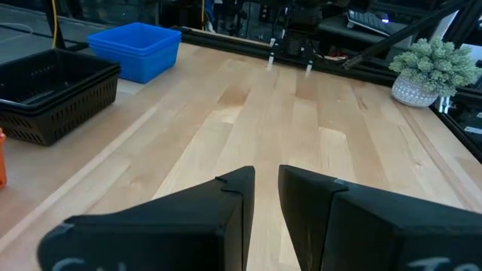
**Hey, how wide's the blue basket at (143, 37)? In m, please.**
Somewhere near 0.174 meters.

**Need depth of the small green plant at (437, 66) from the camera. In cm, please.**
Somewhere near 49.8 centimeters.

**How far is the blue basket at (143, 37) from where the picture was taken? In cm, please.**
Looks like 54.3 centimeters.

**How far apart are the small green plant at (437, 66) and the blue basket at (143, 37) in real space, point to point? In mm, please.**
It's about 633 millimeters.

